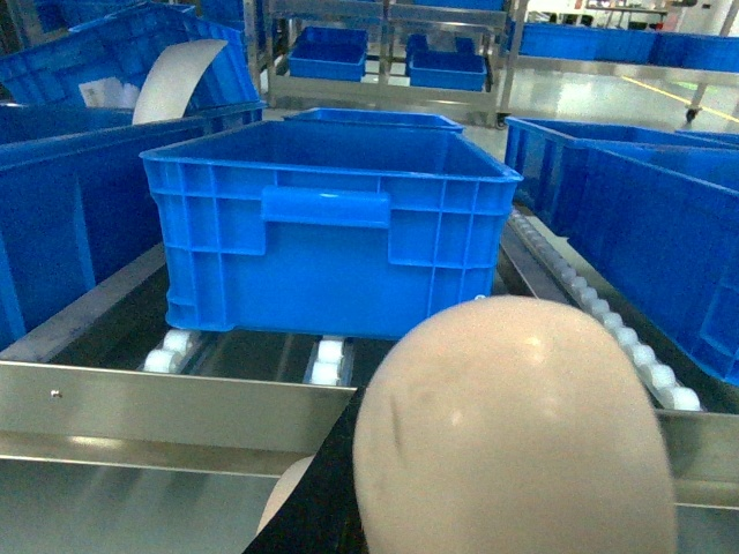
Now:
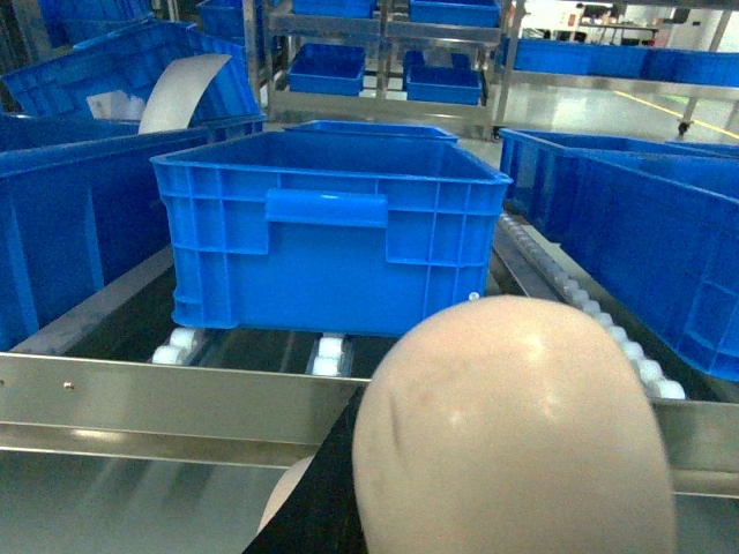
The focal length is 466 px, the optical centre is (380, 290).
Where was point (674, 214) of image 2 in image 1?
[691, 211]
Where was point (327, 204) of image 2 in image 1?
[327, 203]
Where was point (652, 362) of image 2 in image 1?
[665, 367]
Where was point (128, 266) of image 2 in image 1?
[121, 263]
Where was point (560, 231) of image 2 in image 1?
[568, 224]
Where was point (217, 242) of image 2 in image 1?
[211, 242]
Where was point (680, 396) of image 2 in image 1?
[695, 405]
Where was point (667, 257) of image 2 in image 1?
[682, 257]
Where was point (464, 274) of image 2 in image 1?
[471, 275]
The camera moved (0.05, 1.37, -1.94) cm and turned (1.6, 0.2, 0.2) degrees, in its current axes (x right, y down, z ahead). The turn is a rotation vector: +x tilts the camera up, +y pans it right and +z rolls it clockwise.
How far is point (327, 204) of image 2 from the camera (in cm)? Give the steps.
Match in image 1: (327, 203)
Lens distortion: small
With the camera's turn undone = (327, 203) rotated by (-1.6, -0.2, -0.2) degrees = (325, 217)
Disparity in y = 217 - 204 = 13 px
Pixels from centre = 217 - 290 = -73 px
Depth = (focal length · move down - pixels from centre · move ahead) / disparity = (466 · 1.37 - (-73) · (-1.94)) / 13 = (638.42 - 141.62) / 13 = 496.8 / 13 = 38.2 cm
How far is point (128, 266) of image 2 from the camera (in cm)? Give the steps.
Match in image 1: (121, 263)
Lens distortion: small
With the camera's turn undone = (121, 263) rotated by (-1.6, -0.2, -0.2) degrees = (119, 277)
Disparity in y = 277 - 266 = 11 px
Pixels from centre = 277 - 290 = -13 px
Depth = (focal length · move down - pixels from centre · move ahead) / disparity = (466 · 1.37 - (-13) · (-1.94)) / 11 = (638.42 - 25.22) / 11 = 613.2 / 11 = 55.7 cm
